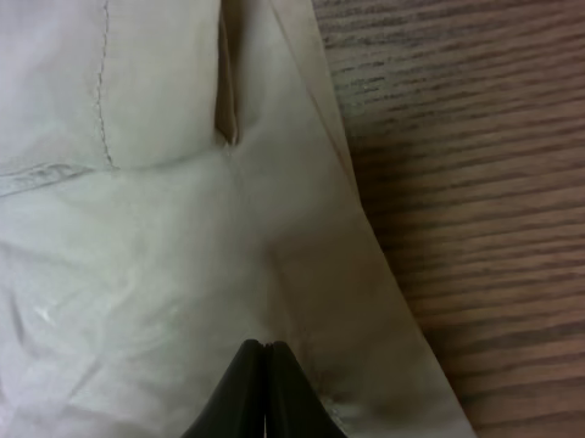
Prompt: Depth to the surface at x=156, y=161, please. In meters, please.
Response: About 0.111 meters from the camera.

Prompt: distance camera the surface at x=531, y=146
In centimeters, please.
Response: The surface at x=531, y=146 sits about 11.0 centimeters away.

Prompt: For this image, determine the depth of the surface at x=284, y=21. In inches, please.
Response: The depth is 4.3 inches.

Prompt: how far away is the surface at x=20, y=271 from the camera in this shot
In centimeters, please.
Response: Depth: 12.0 centimeters.

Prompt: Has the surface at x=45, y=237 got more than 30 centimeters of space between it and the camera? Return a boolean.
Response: false

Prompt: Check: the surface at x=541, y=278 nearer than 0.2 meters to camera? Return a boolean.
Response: true

